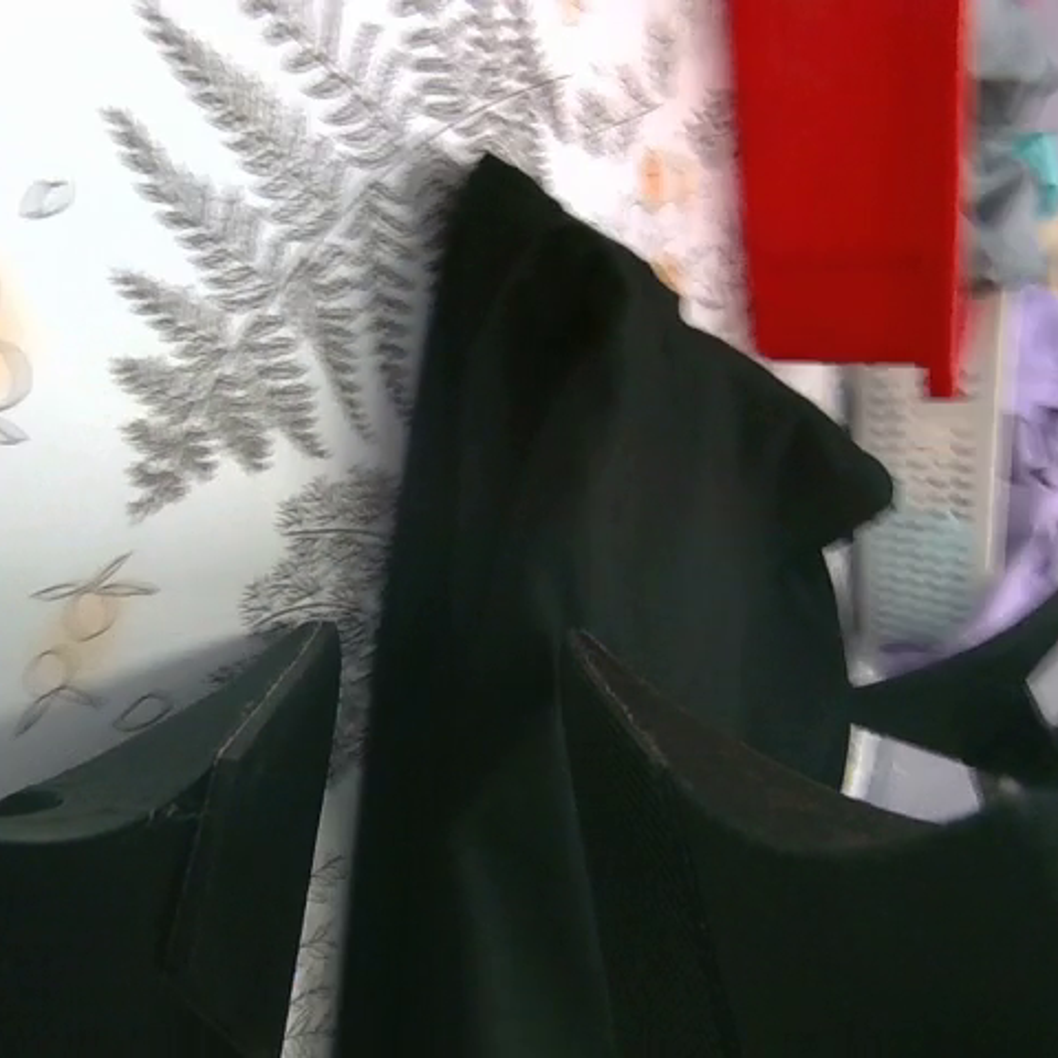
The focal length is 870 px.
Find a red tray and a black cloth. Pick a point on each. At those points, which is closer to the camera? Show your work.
Red tray: pixel (849, 87), depth ~ 29.7 cm
Black cloth: pixel (585, 501), depth ~ 18.1 cm
Comparison: 18.1 < 29.7
Answer: black cloth
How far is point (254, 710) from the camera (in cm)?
10.1
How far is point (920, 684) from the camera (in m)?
0.41
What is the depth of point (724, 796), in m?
0.07
